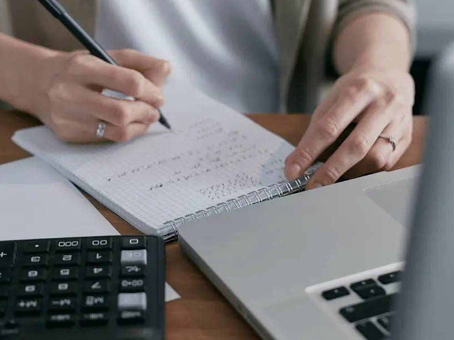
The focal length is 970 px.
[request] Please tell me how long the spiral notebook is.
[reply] 0.23 m.
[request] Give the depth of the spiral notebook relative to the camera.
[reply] 0.75 m.
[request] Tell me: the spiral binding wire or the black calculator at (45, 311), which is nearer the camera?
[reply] The black calculator.
